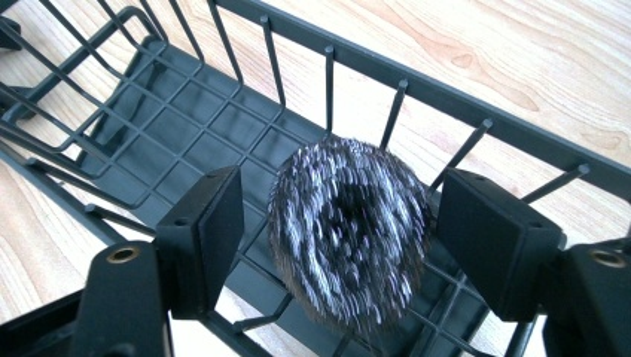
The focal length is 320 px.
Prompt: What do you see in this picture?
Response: I see a round, fuzzy-looking silver-and-black ball, like a steel-wool scourer, in a dark wire rack on a light wood-grain surface, with my black gripper fingers on either side of it.

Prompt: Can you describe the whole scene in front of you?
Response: A long black wire basket with a grid bottom lies diagonally across a pale wood-grain surface. Inside it is a round, glinting dark ball that looks like a metal scouring pad, and the rest of the basket that's visible looks empty. My two black gripper fingers reach in from the lower edge, one on each side of the ball.

Prompt: What distance separates the basket floor at <185, 95> from the camera? Answer in a sentence.
Response: It's about 18.3 centimetres away.

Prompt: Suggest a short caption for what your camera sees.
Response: A shiny, dark scouring ball sits in a black wire basket between two gripper fingers.

Prompt: How far is the point at <159, 122> from me, looking through this camera? Tell me briefly.
Response: Looks like 18.4 centimetres.

Prompt: Straight-line distance, the point at <447, 60> to the basket floor at <185, 95>? Tell me briefly.
Response: approx 17.3 centimetres

Prompt: Which is nearer in depth, the point at <493, 299> or the point at <549, 64>? Tell me briefly.
Response: Closer: the point at <493, 299>

